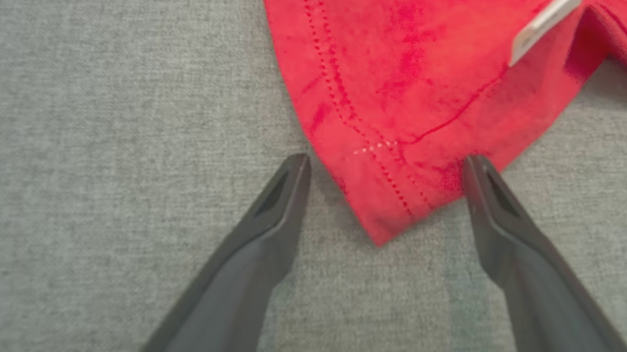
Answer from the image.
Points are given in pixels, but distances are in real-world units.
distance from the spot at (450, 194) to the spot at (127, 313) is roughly 8.2 cm
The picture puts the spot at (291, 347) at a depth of 9.1 cm.
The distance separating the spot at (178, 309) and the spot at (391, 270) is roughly 4.9 cm.
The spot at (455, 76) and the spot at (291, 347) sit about 8.4 cm from each other.
